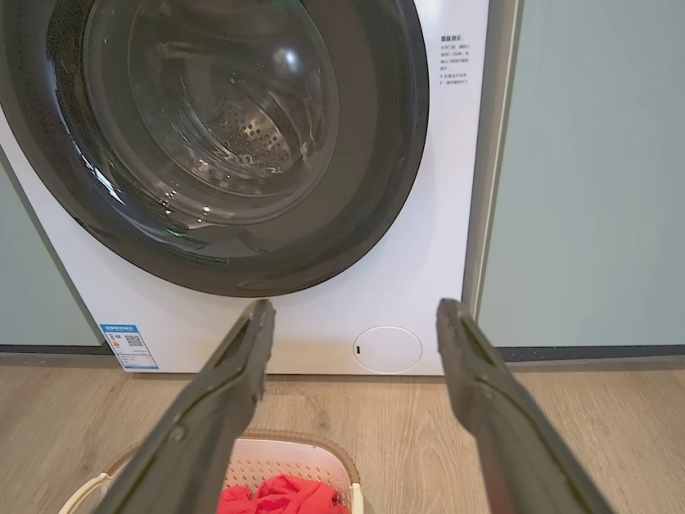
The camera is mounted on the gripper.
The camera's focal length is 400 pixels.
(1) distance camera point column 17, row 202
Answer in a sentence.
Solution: Point column 17, row 202 lies at roughly 57.4 cm from the camera.
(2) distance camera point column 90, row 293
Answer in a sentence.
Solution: Point column 90, row 293 lies at roughly 65.1 cm from the camera.
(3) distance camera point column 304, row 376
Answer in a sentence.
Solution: Point column 304, row 376 lies at roughly 74.5 cm from the camera.
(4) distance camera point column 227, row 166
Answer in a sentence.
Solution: Point column 227, row 166 lies at roughly 52.8 cm from the camera.
